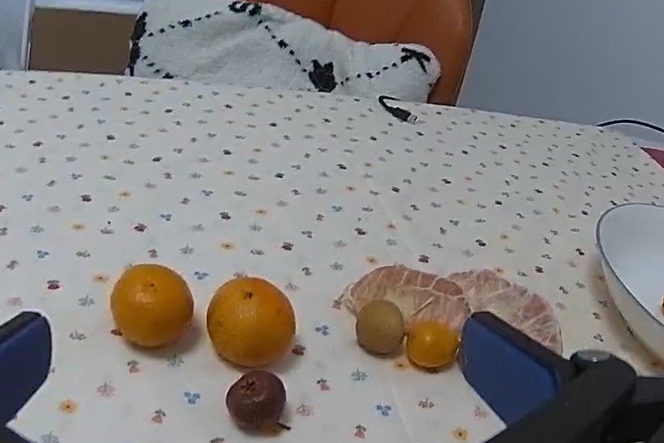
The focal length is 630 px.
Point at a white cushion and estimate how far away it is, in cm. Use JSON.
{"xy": [266, 50], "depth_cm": 90.9}
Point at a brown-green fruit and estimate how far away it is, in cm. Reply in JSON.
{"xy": [381, 327], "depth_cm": 29.4}
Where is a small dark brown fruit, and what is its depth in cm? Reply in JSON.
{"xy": [255, 402], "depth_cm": 24.0}
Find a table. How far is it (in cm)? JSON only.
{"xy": [266, 163], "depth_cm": 46.0}
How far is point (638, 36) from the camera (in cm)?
118.1
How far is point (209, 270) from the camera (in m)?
0.339
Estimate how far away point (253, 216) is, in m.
0.395
